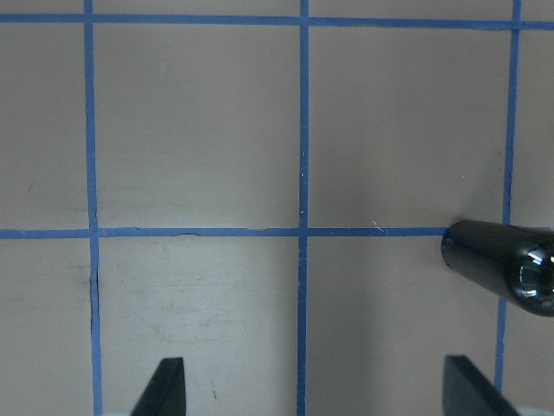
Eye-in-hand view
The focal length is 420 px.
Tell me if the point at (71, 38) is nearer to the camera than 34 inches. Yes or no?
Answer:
yes
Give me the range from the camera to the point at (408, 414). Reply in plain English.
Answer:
The point at (408, 414) sits about 20.2 inches away.
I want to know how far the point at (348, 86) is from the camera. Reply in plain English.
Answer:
Depth: 19.2 inches.
